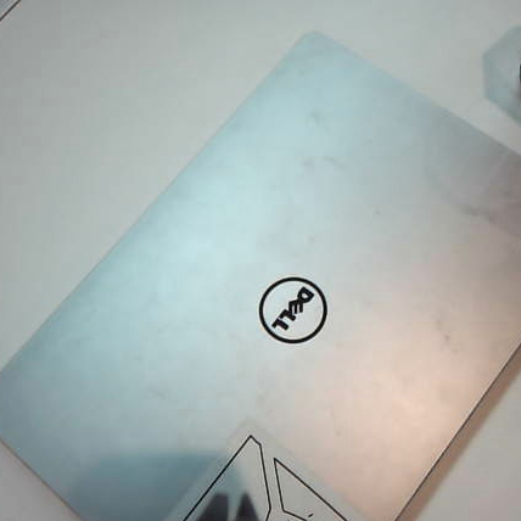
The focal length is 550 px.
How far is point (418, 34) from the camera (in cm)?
39.2
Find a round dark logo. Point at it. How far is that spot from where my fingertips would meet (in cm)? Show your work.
Where the fingertips would meet: pixel (231, 515), depth: about 9.5 cm
Round dark logo: pixel (292, 307), depth: about 32.4 cm
Ahead = object depth - fingertip depth = 32.4 - 9.5 = 22.9 cm
Right of the fingertips: about 1.4 cm
Down from the fingertips: about -3.0 cm
Total distance = sqrt(ahead^2 + right^2 + down^2) = sqrt(22.9^2 + 1.4^2 + (-3.0)^2) = 23.1 cm
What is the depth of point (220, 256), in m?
0.336
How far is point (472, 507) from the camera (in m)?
0.307
